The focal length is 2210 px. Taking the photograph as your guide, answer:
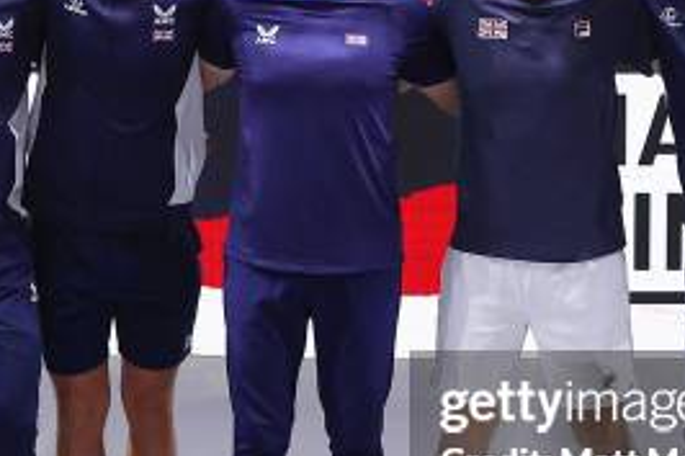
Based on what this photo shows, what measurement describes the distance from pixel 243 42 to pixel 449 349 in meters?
0.87

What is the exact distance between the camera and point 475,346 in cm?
523

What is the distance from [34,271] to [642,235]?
4123 mm

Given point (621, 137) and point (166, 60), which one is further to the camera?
point (621, 137)

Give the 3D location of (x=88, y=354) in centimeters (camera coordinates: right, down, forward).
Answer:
(-62, 31, 535)

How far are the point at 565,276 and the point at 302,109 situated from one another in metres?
0.73

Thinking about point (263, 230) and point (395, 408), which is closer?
point (263, 230)

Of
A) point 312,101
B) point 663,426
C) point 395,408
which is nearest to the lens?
point 312,101

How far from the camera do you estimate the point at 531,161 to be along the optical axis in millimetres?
5121

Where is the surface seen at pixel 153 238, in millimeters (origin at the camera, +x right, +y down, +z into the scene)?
(-454, 25, 5304)

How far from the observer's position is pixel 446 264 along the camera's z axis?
17.4ft

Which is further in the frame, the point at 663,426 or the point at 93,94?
the point at 663,426

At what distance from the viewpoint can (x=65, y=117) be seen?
17.2 feet

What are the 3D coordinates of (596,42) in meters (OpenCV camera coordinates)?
(0.58, -0.43, 5.14)

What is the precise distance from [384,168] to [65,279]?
82 cm

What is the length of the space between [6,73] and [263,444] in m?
1.05

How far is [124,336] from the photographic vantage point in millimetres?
5408

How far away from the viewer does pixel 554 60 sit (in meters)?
5.10

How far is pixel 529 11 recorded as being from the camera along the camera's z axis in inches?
201

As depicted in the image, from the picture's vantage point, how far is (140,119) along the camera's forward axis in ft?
17.2

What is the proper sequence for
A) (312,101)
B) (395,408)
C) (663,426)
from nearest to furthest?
(312,101), (663,426), (395,408)

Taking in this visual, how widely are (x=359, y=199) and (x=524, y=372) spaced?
637 mm

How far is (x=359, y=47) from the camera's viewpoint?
5.09 m
